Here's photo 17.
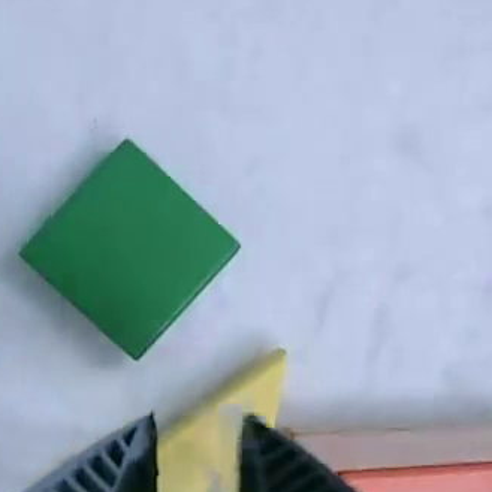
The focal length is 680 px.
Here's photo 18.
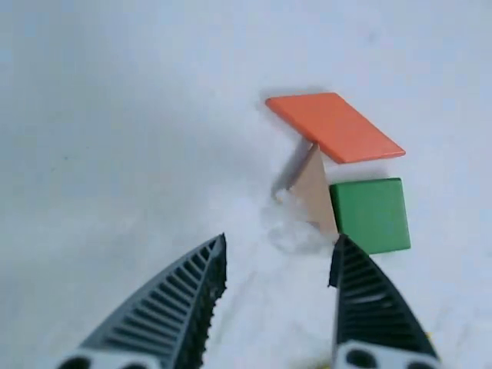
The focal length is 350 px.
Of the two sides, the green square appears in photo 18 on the right.
